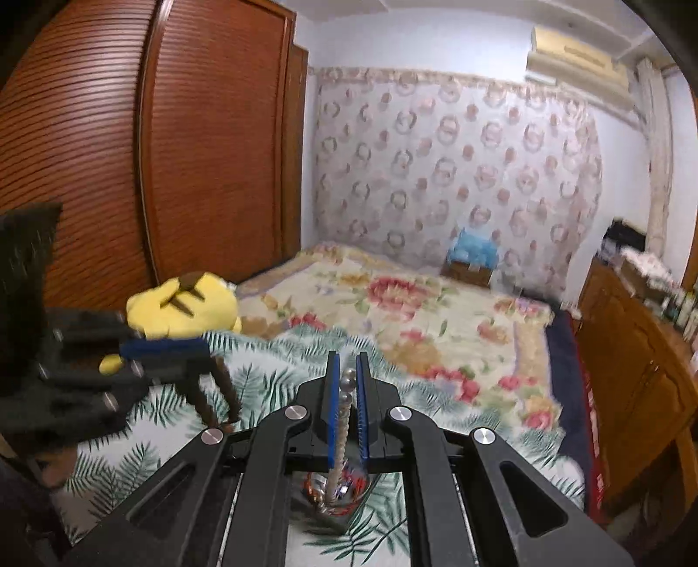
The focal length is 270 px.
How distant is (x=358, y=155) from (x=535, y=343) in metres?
1.81

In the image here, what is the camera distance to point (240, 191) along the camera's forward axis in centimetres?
104.9

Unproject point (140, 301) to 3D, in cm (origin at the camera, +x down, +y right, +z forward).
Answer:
(1.9, -55.3, 56.0)

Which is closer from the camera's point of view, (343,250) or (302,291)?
(302,291)

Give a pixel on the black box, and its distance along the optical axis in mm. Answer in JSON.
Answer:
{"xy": [336, 507], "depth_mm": 207}

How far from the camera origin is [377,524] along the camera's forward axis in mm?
203

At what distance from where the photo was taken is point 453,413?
23.75 inches

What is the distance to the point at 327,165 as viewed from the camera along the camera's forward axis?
208.8 centimetres

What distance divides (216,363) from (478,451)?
0.464 feet

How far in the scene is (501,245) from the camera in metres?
1.75

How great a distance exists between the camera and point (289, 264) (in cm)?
132.7

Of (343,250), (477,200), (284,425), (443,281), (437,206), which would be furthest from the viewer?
(437,206)

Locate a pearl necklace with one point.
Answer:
(341, 429)

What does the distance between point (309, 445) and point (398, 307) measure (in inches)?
41.97

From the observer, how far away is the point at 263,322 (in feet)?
2.96

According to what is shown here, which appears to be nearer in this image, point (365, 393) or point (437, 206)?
point (365, 393)

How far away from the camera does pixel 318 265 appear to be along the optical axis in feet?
4.37

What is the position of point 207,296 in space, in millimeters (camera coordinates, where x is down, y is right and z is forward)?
(7, -409, 706)

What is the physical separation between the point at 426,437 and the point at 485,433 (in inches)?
0.73
